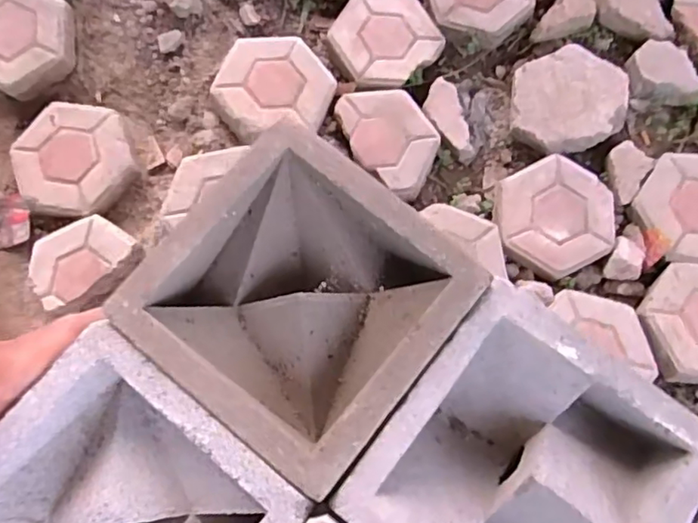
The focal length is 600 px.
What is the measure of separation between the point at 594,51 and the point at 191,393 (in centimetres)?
108.9

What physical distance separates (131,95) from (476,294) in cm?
91.8

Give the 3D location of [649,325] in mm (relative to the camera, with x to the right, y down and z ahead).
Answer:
(506, 107, 1017)

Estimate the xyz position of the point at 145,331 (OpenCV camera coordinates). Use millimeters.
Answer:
(-141, 49, 420)

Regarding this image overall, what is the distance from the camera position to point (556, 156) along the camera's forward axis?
109.0 centimetres

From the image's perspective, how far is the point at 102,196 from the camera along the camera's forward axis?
1035 mm

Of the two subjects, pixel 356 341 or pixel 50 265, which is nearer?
pixel 356 341

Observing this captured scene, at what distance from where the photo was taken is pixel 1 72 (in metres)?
1.08

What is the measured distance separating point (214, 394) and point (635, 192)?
0.93 meters

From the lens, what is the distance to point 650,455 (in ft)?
1.48

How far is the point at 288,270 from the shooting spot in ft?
1.56

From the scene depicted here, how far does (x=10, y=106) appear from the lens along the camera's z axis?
113.2cm

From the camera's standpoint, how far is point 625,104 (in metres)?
1.11

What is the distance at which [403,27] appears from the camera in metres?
1.15

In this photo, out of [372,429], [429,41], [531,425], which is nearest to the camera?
[372,429]

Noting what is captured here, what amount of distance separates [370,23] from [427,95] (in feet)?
0.58

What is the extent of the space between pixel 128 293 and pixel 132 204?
71.3 cm

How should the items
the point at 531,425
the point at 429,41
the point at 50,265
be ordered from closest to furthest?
1. the point at 531,425
2. the point at 50,265
3. the point at 429,41

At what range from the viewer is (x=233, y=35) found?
1151 mm

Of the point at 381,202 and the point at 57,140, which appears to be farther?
the point at 57,140

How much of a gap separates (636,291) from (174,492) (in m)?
0.89

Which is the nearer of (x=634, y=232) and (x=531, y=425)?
(x=531, y=425)

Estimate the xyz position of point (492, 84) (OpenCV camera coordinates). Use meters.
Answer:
(0.281, -0.347, 1.184)
